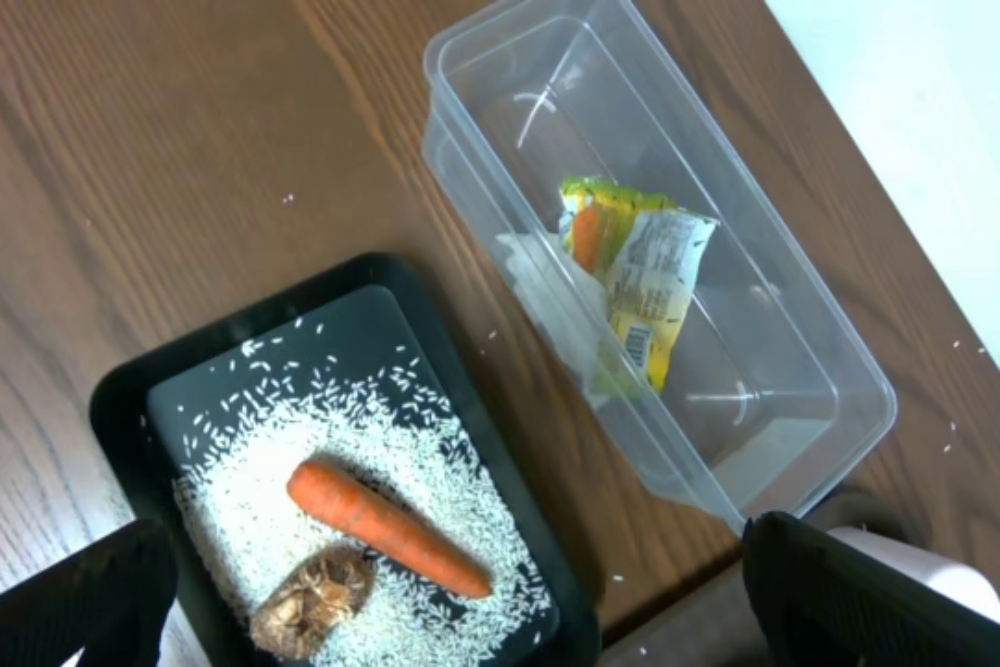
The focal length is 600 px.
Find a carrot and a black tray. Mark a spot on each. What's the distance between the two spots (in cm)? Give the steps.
Carrot: pixel (328, 493), depth: about 33.2 cm
Black tray: pixel (147, 462), depth: about 33.6 cm
Difference across the image: about 10.4 cm
Depth difference = 33.6 - 33.2 = 0.4 cm
Distance = sqrt(difference across the image^2 + depth difference^2) = sqrt(10.4^2 + 0.4^2) = 10.4 cm
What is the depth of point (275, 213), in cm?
38.1
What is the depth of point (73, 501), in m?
0.331
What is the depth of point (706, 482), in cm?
31.3
